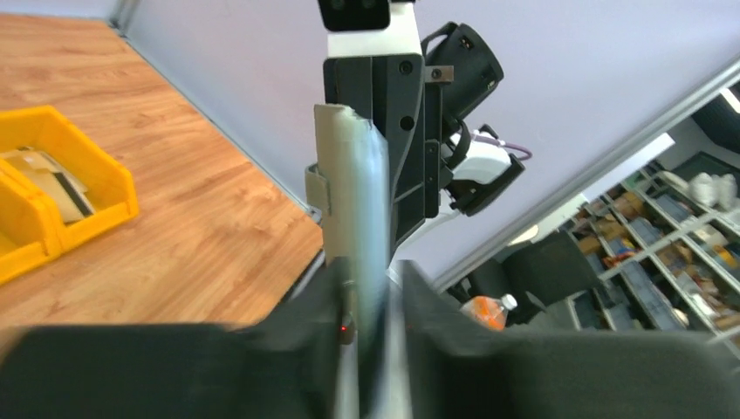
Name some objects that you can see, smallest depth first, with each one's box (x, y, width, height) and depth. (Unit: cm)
yellow plastic bin: [0, 160, 62, 125], 44.1 cm
yellow plastic bin: [0, 106, 139, 146], 54.0 cm
black office chair: [468, 232, 132, 94], 253.9 cm
brown cardboard box: [655, 244, 37, 30], 438.2 cm
metal storage shelf: [587, 169, 153, 165], 470.1 cm
brown cardboard box: [595, 215, 32, 25], 535.8 cm
brown cardboard box: [613, 192, 33, 29], 537.1 cm

